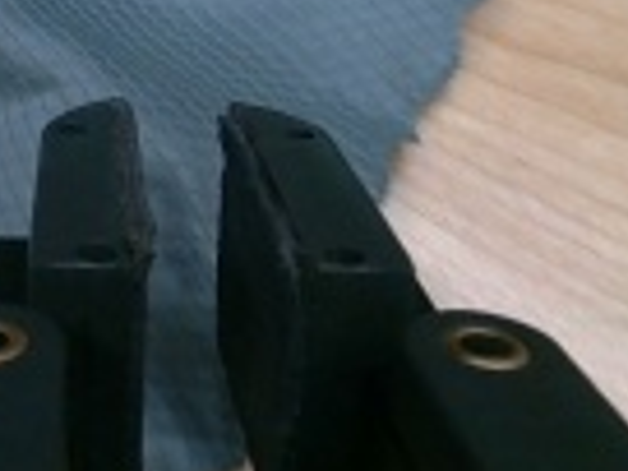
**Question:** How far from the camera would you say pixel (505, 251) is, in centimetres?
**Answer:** 14.8 cm

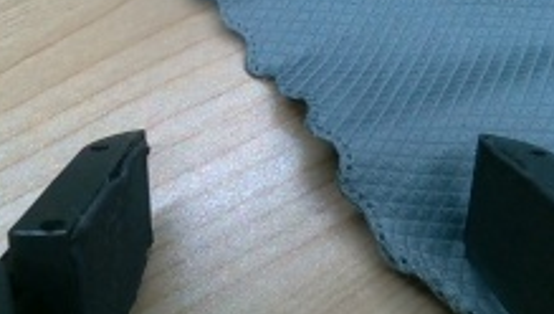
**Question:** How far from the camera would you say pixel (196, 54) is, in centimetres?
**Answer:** 12.9 cm

